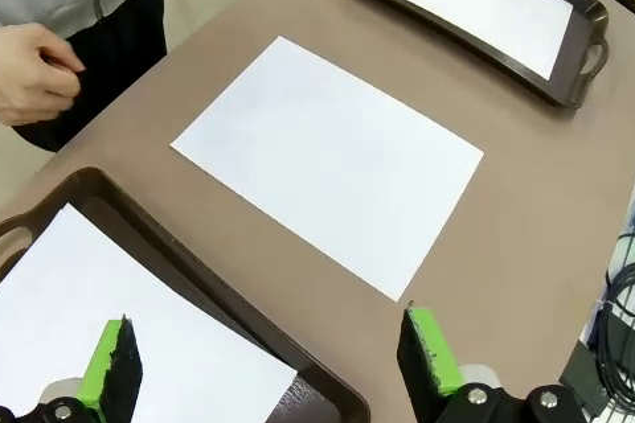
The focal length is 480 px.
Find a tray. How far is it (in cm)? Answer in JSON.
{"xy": [319, 422], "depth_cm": 39.2}
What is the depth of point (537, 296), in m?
0.438
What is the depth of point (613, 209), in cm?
47.8
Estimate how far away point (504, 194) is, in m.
0.493
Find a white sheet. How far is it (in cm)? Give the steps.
Pixel: (340, 161)
Edge pixels: (229, 87), (441, 228)
Span in pixels = √((441 - 229)² + (228 - 87)²) = 255 px
True span ≈ 29.3 cm
Distance = focal length × true span / span in pixels = 480 × 29.3 / 255 = 55.2 cm
